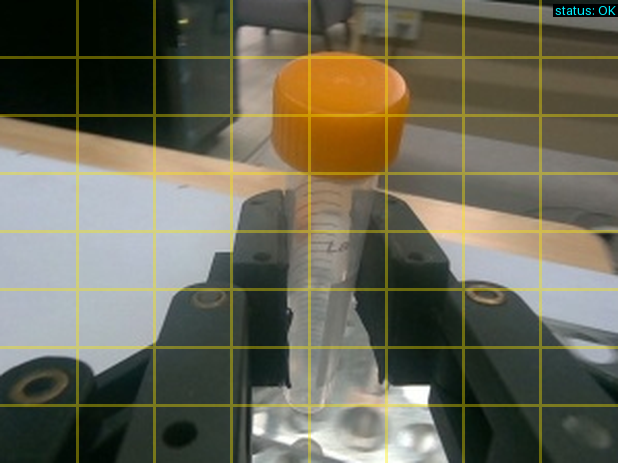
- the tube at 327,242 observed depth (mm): 77
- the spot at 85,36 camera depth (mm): 1264
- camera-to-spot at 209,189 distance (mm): 474
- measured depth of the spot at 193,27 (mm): 1551
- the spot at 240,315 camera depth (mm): 66
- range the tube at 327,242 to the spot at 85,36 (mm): 1467
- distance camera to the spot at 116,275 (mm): 328
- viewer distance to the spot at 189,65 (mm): 1588
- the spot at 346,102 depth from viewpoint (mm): 60
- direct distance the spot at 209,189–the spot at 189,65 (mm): 1285
